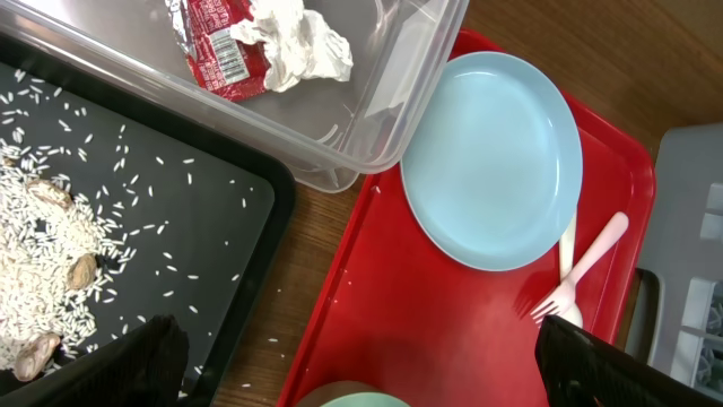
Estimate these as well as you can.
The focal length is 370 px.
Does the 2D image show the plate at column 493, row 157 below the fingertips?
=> No
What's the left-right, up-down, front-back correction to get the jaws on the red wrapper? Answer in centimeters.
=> Left 8.8 cm / up 4.8 cm / forward 18.9 cm
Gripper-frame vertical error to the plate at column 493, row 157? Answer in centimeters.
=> Down 3.4 cm
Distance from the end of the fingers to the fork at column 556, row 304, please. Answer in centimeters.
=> 29.7 cm
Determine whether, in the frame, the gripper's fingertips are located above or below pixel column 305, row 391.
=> Above
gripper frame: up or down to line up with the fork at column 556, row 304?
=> Down
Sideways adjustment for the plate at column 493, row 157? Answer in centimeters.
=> Right 11.7 cm
